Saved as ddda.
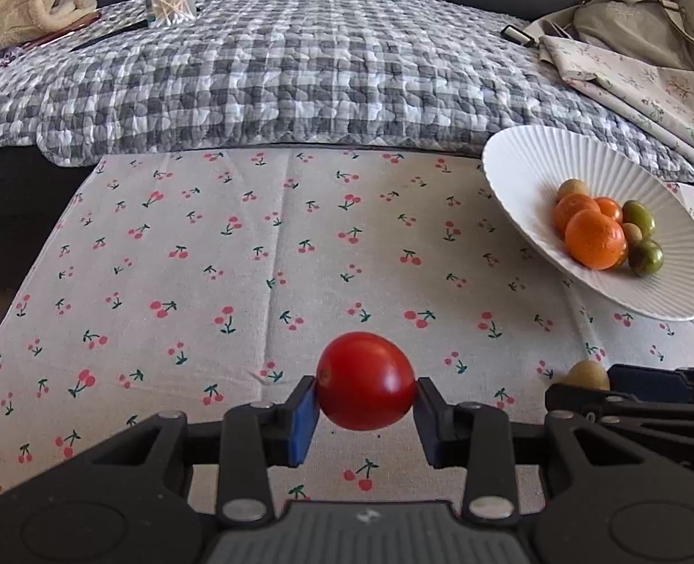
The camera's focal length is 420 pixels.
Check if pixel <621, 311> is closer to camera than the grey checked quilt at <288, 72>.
Yes
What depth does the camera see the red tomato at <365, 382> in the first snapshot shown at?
13.5 centimetres
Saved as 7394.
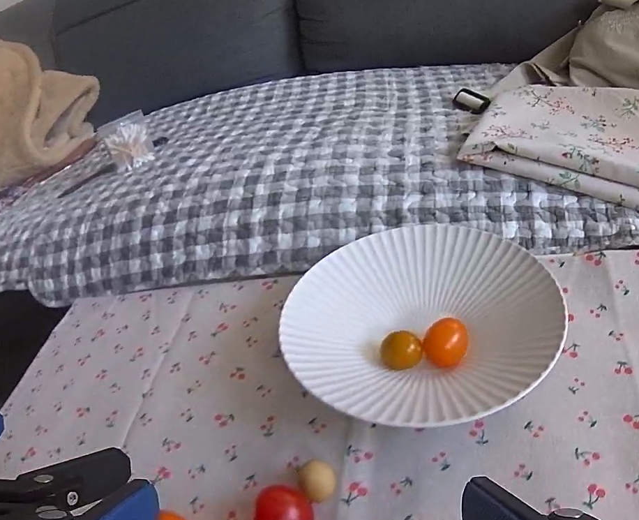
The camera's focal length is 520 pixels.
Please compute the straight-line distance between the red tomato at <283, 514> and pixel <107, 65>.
105.8 centimetres
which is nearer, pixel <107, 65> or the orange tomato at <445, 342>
The orange tomato at <445, 342>
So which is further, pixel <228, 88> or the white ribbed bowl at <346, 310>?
Pixel <228, 88>
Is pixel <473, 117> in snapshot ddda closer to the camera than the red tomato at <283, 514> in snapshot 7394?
No
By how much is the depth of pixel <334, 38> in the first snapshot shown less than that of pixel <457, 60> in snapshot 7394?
46.5 centimetres
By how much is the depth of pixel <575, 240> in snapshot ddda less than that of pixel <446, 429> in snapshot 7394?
9.1 centimetres
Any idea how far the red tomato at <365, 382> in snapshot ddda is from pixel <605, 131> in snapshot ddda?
39.6 centimetres
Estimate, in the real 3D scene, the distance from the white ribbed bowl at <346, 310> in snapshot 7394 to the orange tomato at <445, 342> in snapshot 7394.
9.0 centimetres
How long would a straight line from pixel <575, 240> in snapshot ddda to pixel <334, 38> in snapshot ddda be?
30.0 centimetres
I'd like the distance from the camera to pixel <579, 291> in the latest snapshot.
40.2 centimetres
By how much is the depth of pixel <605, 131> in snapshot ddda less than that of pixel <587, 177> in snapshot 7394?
9.0 centimetres
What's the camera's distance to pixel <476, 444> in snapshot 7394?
31.9 centimetres
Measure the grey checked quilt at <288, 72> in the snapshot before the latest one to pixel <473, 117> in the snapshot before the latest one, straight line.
17.2 centimetres
